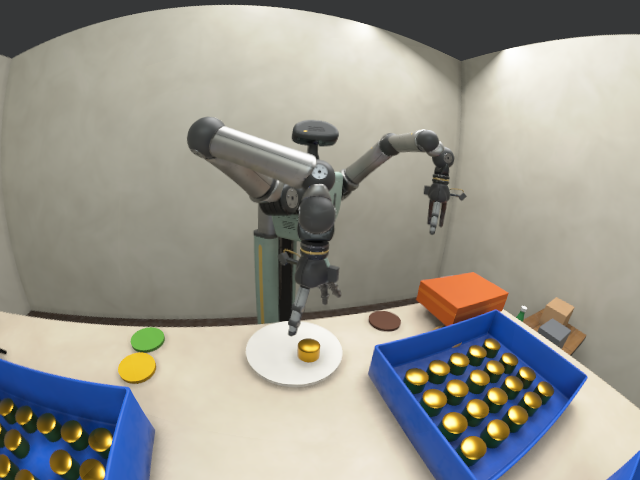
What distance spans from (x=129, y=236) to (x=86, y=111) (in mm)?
1030

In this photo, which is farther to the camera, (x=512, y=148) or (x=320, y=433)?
(x=512, y=148)

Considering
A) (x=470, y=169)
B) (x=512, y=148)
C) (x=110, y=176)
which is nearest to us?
(x=110, y=176)

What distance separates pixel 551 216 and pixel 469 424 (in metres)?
1.638

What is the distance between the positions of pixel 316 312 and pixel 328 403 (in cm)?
169.7

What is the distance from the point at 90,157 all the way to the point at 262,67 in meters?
1.410

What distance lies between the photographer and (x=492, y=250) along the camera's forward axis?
71.16 inches

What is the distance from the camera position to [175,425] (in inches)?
14.59

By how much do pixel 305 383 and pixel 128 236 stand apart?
5.730 ft

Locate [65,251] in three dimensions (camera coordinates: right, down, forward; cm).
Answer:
(-208.7, 9.4, 136.9)

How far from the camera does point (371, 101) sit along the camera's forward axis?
1.747 m

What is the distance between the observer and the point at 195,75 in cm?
134.8

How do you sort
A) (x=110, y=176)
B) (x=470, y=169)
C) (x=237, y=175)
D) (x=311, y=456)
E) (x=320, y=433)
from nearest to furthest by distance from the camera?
1. (x=311, y=456)
2. (x=320, y=433)
3. (x=237, y=175)
4. (x=110, y=176)
5. (x=470, y=169)

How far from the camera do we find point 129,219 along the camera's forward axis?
1505 millimetres

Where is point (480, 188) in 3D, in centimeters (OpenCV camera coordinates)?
(139.2, -44.7, 190.1)

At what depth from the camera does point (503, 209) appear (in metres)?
1.680

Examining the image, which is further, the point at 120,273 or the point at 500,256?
the point at 500,256

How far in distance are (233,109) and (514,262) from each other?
7.663 feet

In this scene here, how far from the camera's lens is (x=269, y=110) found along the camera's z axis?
1579 millimetres

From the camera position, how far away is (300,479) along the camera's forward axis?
12.15 inches

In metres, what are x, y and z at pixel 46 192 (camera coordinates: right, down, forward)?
(-2.177, -0.378, 1.182)

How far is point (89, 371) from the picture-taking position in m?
0.416

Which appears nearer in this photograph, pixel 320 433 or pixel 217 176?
pixel 320 433
